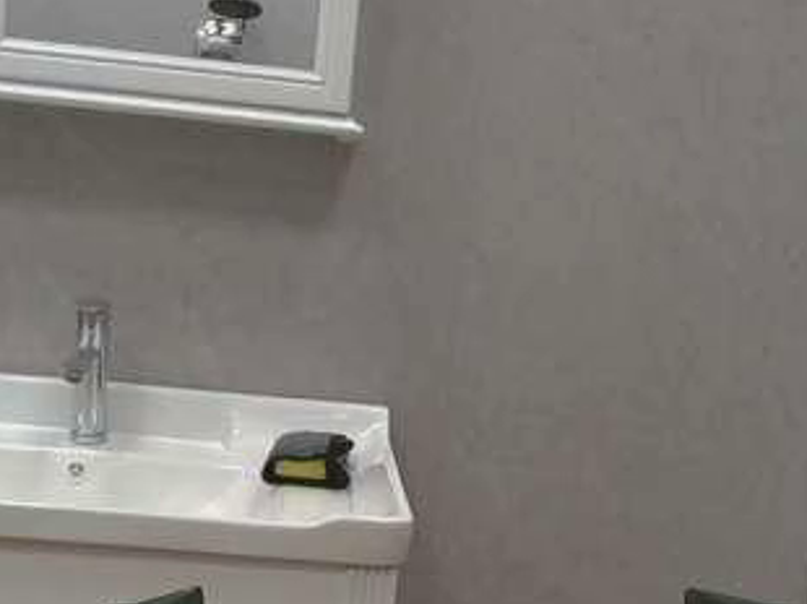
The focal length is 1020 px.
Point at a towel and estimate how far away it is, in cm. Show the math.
Position in the image: (308, 456)
Opposite edges: (268, 456), (348, 463)
Apparent span = sqrt((348 - 268)^2 + (463 - 456)^2) = 80 px
Real span ≈ 9.7 cm
Distance = focal length * real span / apparent span = 1020 * 9.7 / 80 = 123.7 cm
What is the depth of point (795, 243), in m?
1.449
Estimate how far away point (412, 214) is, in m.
1.407
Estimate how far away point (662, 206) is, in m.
1.429
